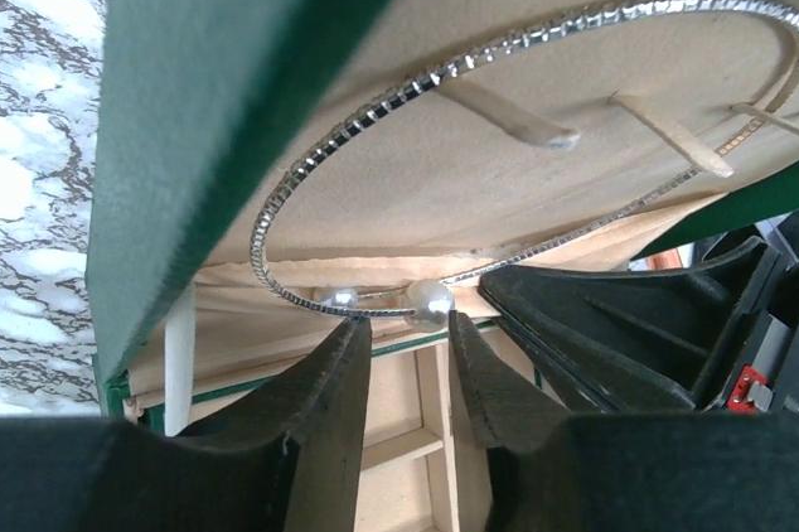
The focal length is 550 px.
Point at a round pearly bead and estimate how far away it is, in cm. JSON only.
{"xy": [427, 295], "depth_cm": 16.7}
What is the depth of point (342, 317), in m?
0.161
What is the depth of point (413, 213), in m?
0.137
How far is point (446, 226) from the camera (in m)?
0.160
